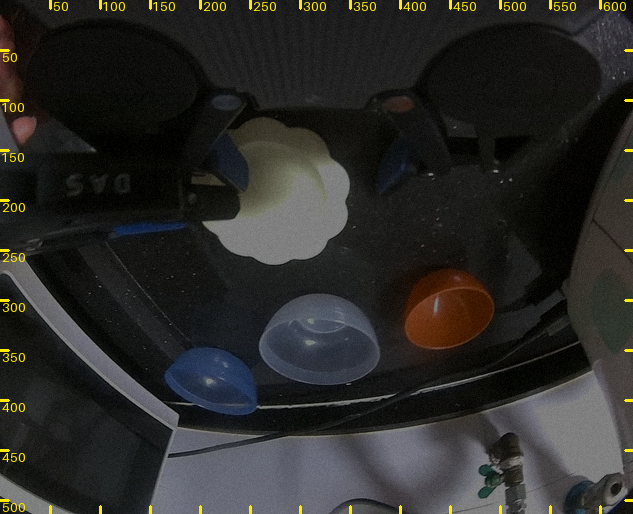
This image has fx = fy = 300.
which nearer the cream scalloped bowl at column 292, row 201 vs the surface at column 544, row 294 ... The cream scalloped bowl at column 292, row 201.
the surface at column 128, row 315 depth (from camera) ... 28.3 cm.
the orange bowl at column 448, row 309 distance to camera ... 20.7 cm.
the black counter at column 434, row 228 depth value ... 18.0 cm.
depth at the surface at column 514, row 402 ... 25.7 cm.
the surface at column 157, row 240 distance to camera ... 21.0 cm.
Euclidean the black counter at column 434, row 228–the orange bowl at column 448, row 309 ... 6.8 cm.
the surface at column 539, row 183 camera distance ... 14.7 cm.
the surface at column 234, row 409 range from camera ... 30.1 cm.
